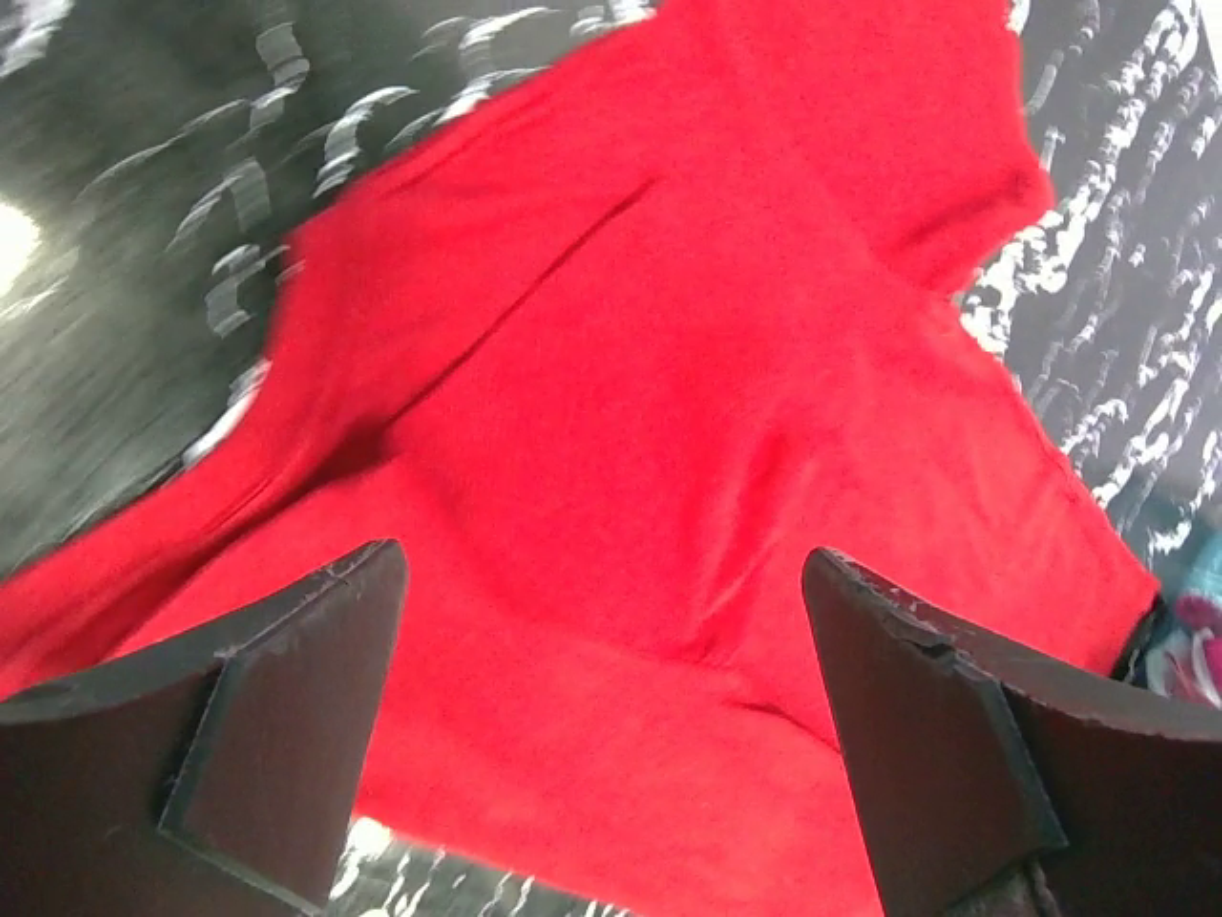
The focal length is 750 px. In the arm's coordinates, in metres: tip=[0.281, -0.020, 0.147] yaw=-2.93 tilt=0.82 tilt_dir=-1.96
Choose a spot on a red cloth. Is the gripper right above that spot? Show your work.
Red cloth: pixel (625, 348)
Where the gripper would land: (405, 446)
Offset right in the image ≈ 0.090 m
Offset up in the image ≈ 0.033 m
Image right, in the arm's axes = (cos(yaw), sin(yaw)) = (cos(-2.93), sin(-2.93)) = (-0.978, -0.210)
Image up, in the arm's axes = (-sin(yaw), cos(yaw)) = (0.210, -0.978)
Move = offset right × image right + offset up × image up = 0.090 × (-0.978, -0.210) + 0.033 × (0.210, -0.978) = (-0.081, -0.051) m
New position = tip + move = (0.281, -0.020) + (-0.081, -0.051) = (0.200, -0.071) m
Length of the move = √((-0.081)² + (-0.051)²) = 0.096 m
Lined up (within 0.02 m)? 0.096 ≥ 0.02, so no
